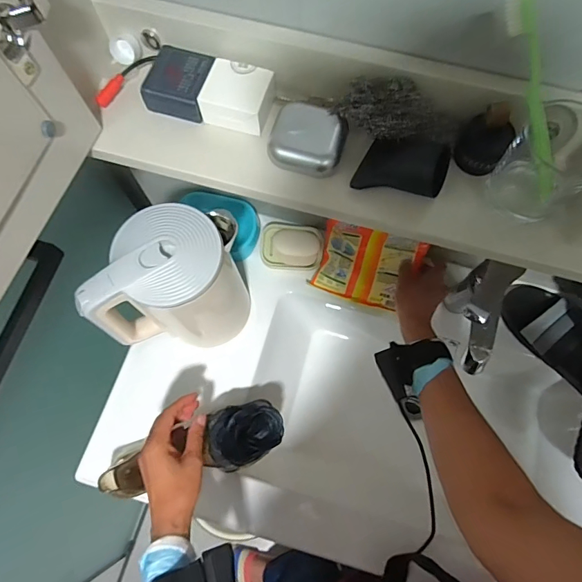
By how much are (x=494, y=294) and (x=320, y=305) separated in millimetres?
317

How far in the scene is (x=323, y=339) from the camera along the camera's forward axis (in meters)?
0.78

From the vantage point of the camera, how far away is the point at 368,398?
2.447 ft

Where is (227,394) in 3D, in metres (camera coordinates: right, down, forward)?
(-0.101, 0.164, 0.654)

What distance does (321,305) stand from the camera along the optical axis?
76.2cm

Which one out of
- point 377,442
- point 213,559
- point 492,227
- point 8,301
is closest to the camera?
point 492,227

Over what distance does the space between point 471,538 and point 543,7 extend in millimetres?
492

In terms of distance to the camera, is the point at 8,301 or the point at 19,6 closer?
the point at 19,6

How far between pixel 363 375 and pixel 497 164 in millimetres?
463

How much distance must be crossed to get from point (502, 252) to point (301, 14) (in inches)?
12.48

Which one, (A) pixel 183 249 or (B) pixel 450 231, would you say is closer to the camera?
(B) pixel 450 231

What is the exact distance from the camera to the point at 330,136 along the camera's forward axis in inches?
15.34

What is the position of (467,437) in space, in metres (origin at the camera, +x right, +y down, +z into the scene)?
(0.192, 0.159, 0.438)

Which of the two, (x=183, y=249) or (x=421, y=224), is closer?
(x=421, y=224)

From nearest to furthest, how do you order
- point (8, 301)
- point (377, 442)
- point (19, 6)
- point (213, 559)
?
point (19, 6) < point (213, 559) < point (8, 301) < point (377, 442)

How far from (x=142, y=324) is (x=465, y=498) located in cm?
46.9

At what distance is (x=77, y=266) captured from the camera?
2.316 feet

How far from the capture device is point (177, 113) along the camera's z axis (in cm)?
41.5

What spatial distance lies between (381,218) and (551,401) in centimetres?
56.3

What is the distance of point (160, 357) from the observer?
67.1 centimetres

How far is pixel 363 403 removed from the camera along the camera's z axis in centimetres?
74.7

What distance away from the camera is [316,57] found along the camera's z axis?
1.310ft

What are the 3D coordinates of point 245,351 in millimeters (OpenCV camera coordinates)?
(-75, 101, 684)
